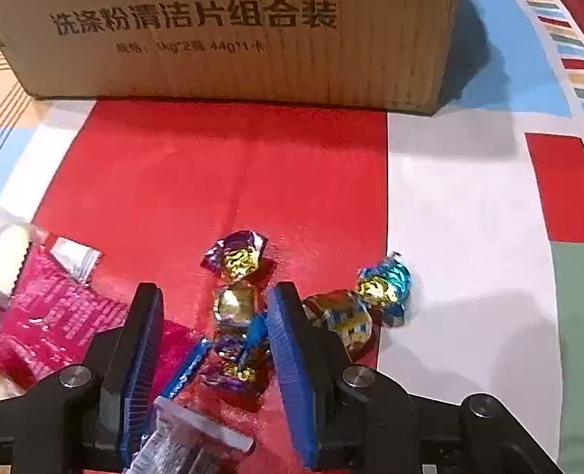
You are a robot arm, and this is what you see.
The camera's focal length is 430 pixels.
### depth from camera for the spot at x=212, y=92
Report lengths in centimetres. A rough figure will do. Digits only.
20

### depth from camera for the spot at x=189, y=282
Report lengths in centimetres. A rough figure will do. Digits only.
16

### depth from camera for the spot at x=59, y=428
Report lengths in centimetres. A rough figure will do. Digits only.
6

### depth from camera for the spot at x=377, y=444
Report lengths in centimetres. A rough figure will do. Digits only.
7

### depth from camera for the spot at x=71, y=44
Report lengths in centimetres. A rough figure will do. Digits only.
18

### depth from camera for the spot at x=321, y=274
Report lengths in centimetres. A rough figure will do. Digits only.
16

